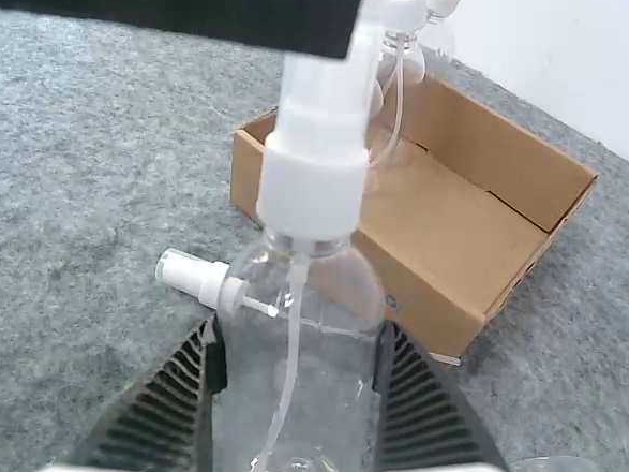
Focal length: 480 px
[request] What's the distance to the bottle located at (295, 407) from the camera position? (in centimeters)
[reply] About 12.7 centimeters
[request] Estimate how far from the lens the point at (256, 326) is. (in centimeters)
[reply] About 11.8 centimeters
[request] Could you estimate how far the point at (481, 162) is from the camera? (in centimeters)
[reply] About 33.1 centimeters
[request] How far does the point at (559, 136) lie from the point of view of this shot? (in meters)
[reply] About 0.417 meters
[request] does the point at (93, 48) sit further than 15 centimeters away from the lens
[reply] Yes
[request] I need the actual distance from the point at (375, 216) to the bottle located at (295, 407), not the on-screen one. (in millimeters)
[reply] About 193 millimeters
